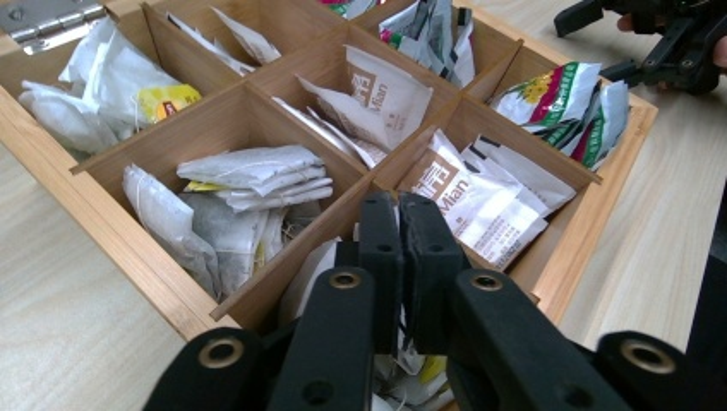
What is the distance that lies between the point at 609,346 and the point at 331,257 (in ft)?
0.283

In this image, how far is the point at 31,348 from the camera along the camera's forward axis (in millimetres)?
157

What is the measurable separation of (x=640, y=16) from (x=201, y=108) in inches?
15.00

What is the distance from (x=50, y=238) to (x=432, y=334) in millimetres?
199

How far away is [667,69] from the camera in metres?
0.274

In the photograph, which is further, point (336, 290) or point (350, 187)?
point (350, 187)

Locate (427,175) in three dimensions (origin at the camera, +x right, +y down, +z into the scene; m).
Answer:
(0.029, -0.014, 0.170)

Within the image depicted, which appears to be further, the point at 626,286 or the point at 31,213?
the point at 626,286

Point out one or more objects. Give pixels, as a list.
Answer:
- white packet [312,274]

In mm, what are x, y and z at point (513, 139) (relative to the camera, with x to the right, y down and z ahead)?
(69, -30, 170)

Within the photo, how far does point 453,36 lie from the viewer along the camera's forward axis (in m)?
0.215

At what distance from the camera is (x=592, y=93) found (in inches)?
7.21

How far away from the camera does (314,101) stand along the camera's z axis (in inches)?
7.67

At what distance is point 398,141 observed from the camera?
0.195 m

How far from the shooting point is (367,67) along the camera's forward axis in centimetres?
18.6

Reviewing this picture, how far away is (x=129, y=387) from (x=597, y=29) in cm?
49.7

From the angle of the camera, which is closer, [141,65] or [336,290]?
[336,290]

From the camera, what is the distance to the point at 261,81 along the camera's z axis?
16.4cm
